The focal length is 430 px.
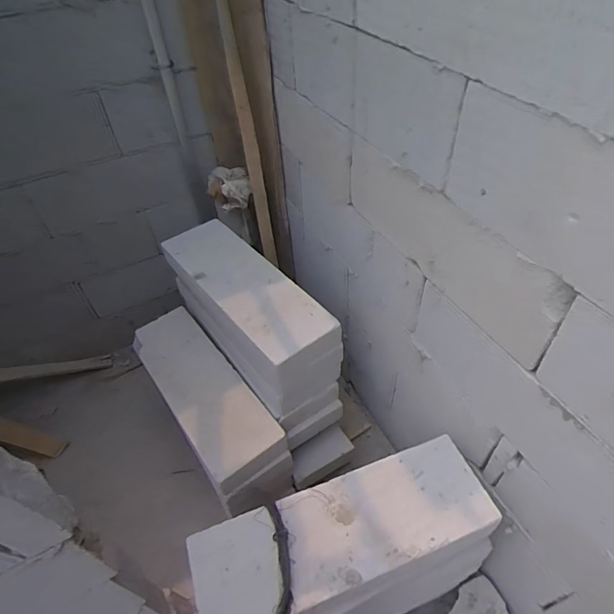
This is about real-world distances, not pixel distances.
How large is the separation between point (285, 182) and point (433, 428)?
96.1 cm

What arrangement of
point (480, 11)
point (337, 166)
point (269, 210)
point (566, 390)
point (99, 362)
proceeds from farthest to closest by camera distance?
point (99, 362)
point (269, 210)
point (337, 166)
point (566, 390)
point (480, 11)

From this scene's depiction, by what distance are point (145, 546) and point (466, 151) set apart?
1732mm

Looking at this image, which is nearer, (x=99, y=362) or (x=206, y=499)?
(x=206, y=499)

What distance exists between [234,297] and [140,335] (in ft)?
1.516

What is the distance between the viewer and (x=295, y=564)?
2.790 feet

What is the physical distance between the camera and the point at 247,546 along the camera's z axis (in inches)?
34.94

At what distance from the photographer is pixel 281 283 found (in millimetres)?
1217

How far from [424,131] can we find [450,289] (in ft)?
1.040

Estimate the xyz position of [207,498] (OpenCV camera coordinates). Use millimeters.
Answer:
(-386, 744, 1686)

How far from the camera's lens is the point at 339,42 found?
2.975 feet

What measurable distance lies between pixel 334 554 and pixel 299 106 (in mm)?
1114

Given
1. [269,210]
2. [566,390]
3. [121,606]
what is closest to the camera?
[566,390]

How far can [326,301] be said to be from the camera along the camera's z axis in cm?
165.1

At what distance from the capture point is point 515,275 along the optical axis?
709mm

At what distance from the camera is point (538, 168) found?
59.9 cm

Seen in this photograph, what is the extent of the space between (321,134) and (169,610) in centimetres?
130.0

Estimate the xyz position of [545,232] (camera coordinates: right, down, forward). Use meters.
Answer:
(0.343, -0.108, 0.626)

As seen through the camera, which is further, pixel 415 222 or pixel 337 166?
pixel 337 166

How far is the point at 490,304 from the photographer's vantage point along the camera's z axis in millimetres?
801

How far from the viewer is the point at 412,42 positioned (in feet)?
2.386

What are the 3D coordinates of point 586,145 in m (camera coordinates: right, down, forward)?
(0.336, -0.194, 0.524)

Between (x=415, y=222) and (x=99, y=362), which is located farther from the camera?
(x=99, y=362)
